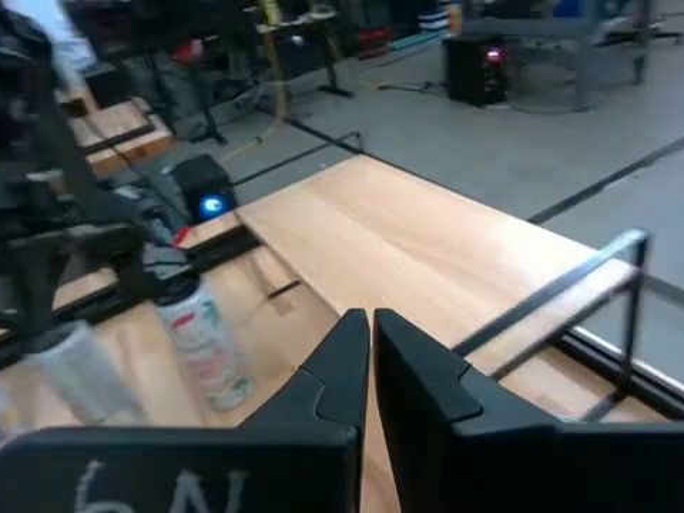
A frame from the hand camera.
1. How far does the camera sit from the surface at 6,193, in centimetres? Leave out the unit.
31.8
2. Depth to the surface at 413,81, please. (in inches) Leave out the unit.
134.9
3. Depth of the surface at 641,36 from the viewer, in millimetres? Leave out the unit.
2990
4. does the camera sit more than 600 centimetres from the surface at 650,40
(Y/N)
N
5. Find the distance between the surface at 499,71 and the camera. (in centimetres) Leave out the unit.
302.1
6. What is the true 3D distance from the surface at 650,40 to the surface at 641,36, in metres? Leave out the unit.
0.134
